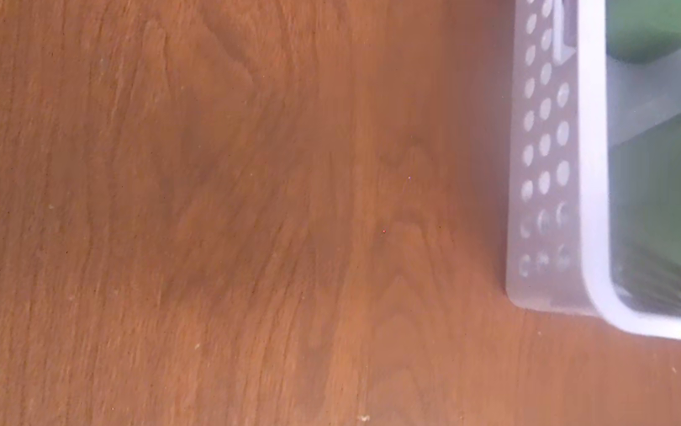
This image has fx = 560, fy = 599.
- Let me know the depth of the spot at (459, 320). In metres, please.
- It's about 0.249 m away.
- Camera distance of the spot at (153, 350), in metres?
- It's roughly 0.224 m from the lens.
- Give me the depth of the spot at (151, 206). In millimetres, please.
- I'd estimate 231 mm.
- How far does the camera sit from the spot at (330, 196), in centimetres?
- I'd say 24.5 cm.
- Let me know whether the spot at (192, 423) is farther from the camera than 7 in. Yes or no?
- yes
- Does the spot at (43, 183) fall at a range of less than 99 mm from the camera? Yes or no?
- no
